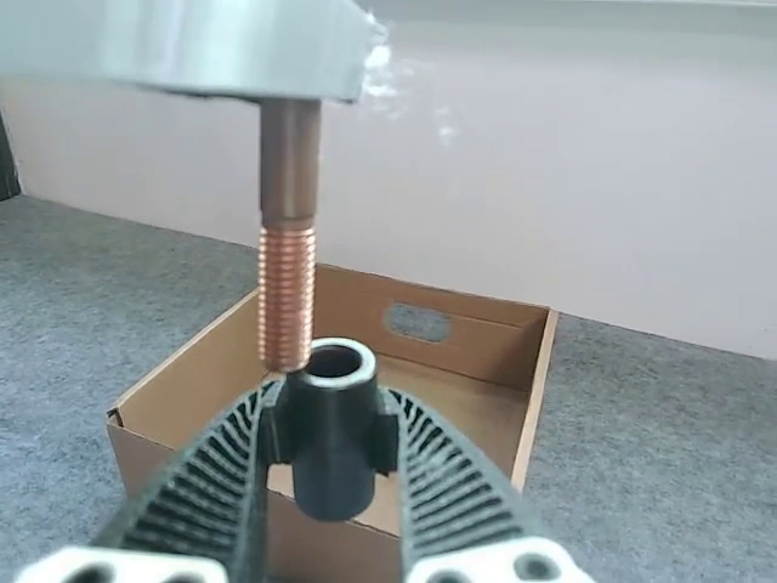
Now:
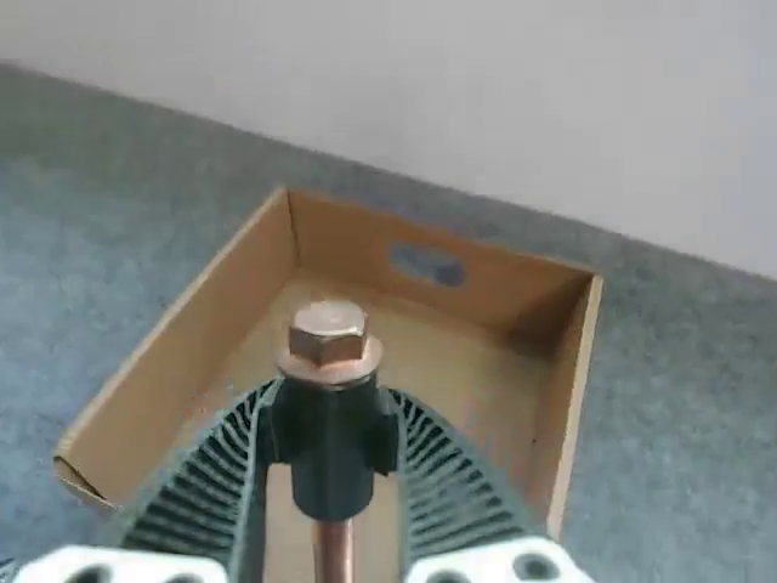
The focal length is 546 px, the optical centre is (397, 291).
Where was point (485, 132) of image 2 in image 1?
[463, 237]
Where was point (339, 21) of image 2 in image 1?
[349, 157]
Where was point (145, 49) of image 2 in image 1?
[189, 188]
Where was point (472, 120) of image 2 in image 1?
[453, 227]
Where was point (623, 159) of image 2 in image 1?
[574, 251]
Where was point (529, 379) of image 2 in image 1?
[511, 415]
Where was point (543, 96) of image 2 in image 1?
[506, 204]
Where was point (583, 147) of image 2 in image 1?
[542, 243]
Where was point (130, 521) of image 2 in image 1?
on the gripper
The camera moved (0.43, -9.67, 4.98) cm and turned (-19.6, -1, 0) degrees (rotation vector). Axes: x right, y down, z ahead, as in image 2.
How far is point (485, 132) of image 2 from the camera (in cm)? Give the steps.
In image 1: (463, 237)
Lens distortion: small
Corrected for the turn = (463, 237) rotated by (19.6, 1, 0) degrees = (480, 33)
Disparity in y = 33 - 132 = -99 px
Pixels from centre = 33 - 291 = -258 px
Depth = (focal length * move down - pixels from centre * move ahead) / disparity = (546 * (-9.67) - (-258) * 4.98) / (-99) = (-5279.82 - (-1284.84)) / (-99) = -3994.98 / (-99) = 40.4 cm
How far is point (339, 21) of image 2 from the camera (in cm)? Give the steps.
In image 1: (349, 157)
Lens distortion: small
Corrected for the turn = (349, 157) rotated by (19.6, 1, 0) degrees = (352, -68)
Disparity in y = -68 - 21 = -89 px
Pixels from centre = -68 - 291 = -359 px
Depth = (focal length * move down - pixels from centre * move ahead) / disparity = (546 * (-9.67) - (-359) * 4.98) / (-89) = (-5279.82 - (-1787.82)) / (-89) = -3492 / (-89) = 39.2 cm
